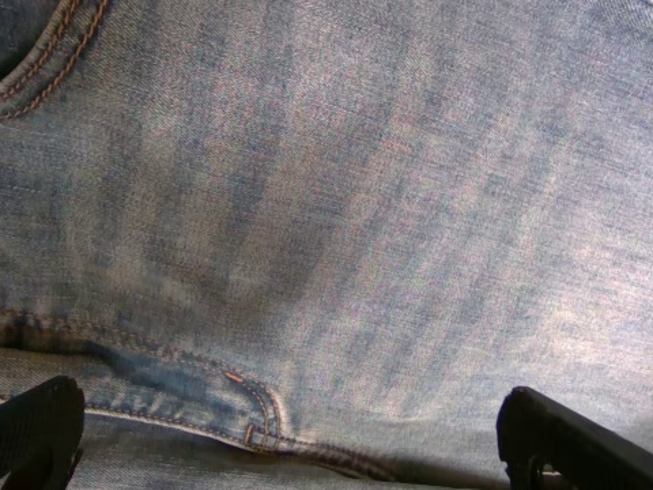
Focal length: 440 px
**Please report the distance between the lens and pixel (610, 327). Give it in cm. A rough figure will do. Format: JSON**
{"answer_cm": 22}

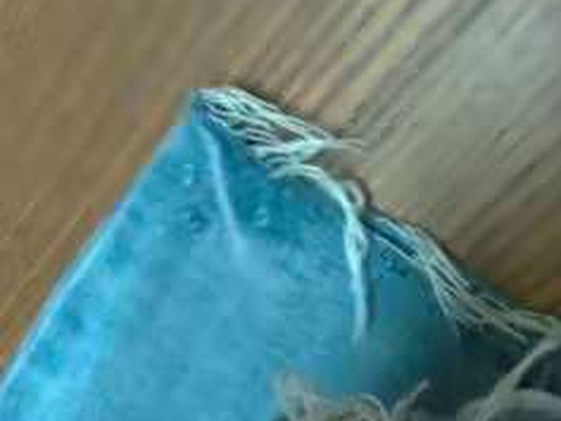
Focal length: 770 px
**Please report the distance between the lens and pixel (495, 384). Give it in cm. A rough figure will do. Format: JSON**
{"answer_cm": 16}

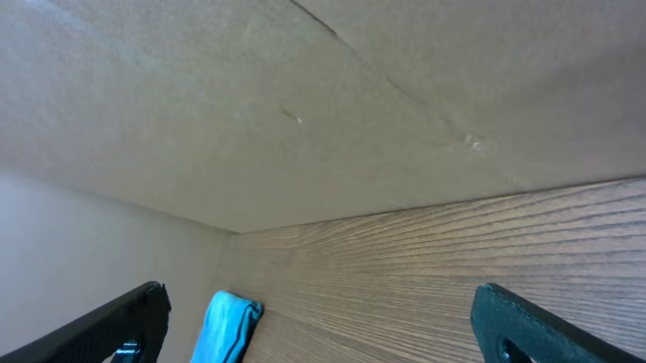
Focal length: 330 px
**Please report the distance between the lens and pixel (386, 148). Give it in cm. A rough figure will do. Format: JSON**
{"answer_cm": 30}

